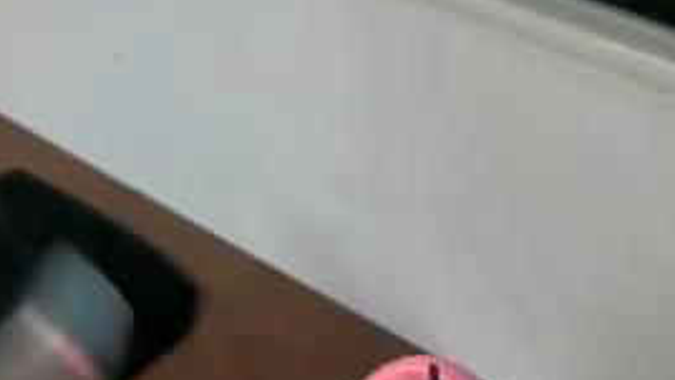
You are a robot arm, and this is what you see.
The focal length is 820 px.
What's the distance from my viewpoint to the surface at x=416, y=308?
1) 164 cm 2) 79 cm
2) 79 cm
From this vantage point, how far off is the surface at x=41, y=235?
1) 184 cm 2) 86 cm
2) 86 cm
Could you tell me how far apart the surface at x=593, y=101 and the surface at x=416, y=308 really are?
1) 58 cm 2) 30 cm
2) 30 cm
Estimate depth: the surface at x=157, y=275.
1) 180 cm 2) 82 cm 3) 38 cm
2) 82 cm
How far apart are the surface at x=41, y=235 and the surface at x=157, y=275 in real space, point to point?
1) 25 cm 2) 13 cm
2) 13 cm
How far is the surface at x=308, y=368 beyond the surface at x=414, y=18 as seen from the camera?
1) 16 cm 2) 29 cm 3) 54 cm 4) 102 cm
1) 16 cm
